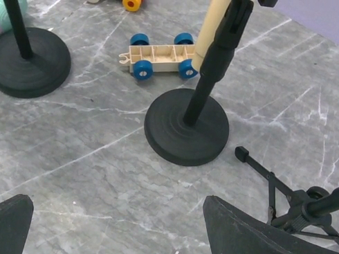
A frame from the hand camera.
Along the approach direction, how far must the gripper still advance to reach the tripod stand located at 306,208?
0.062 metres.

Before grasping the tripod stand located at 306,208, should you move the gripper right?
Yes.

